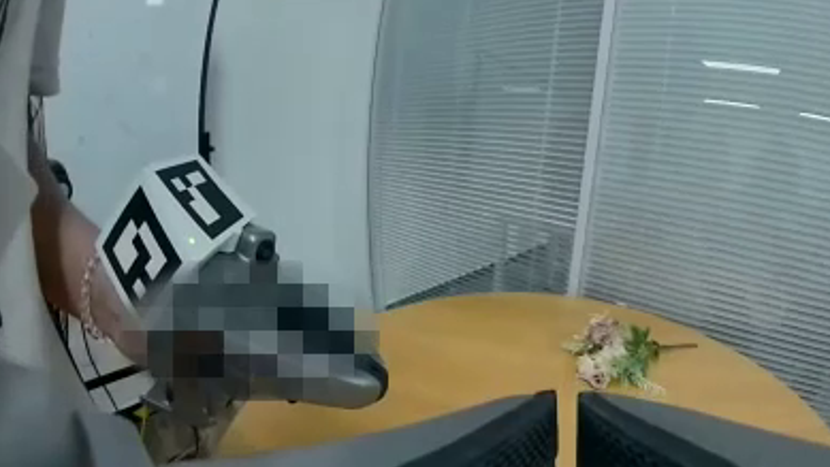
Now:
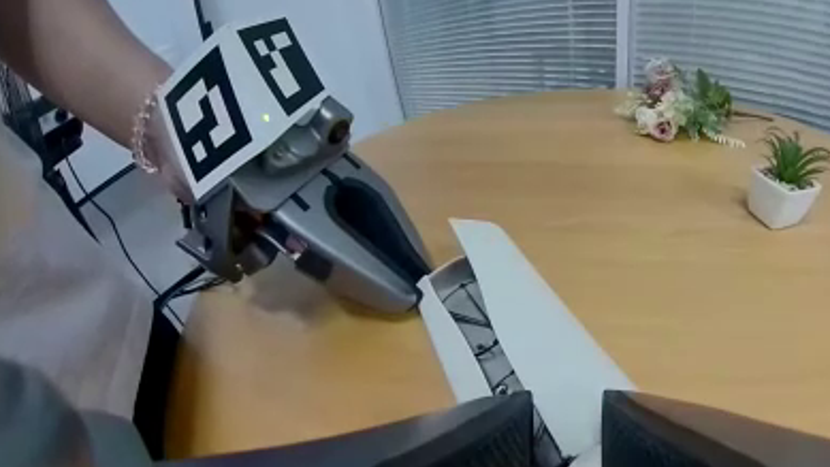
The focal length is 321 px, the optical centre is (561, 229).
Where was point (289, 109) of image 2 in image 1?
moved
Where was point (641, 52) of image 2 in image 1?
[592, 263]
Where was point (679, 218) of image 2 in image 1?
out of view
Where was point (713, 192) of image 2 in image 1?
hidden
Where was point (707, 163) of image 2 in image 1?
hidden
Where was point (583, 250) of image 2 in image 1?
out of view
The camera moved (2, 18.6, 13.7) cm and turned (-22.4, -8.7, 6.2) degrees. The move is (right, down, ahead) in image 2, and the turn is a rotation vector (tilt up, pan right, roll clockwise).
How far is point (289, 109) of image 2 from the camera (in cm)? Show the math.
Same point in image 1: it moved, so can't triangulate
Depth by eye ~ 13.6 cm
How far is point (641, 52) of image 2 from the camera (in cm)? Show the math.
Same point in image 1: (592, 263)
Lens distortion: too large to triangulate
Depth by eye ~ 79.0 cm
